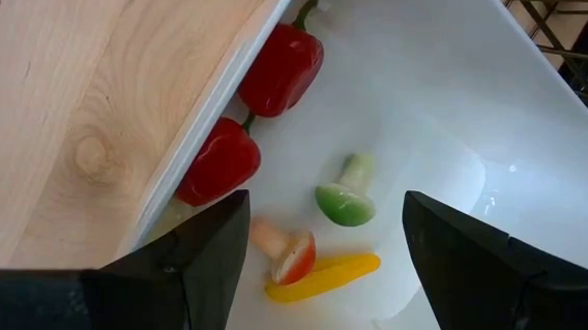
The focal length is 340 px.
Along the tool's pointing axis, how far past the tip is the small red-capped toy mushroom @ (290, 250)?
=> 1.7 in or so.
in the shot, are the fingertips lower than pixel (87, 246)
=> No.
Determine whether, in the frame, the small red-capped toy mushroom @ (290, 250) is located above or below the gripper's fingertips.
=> The small red-capped toy mushroom @ (290, 250) appears below the gripper's fingertips in the frame.
